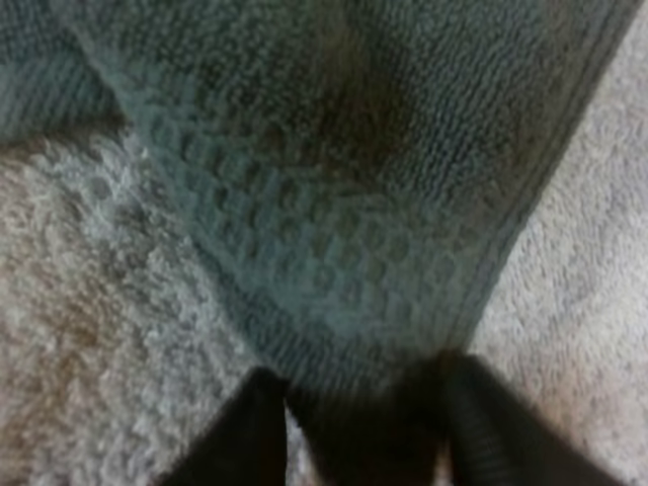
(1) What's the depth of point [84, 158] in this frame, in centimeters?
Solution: 10.3 centimeters
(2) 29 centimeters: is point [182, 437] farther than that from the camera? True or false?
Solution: False
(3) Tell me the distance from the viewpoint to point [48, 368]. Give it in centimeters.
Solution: 12.2 centimeters
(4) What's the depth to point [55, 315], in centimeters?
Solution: 12.2 centimeters
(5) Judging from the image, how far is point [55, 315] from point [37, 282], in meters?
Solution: 0.007 meters
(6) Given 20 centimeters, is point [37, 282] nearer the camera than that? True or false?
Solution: True
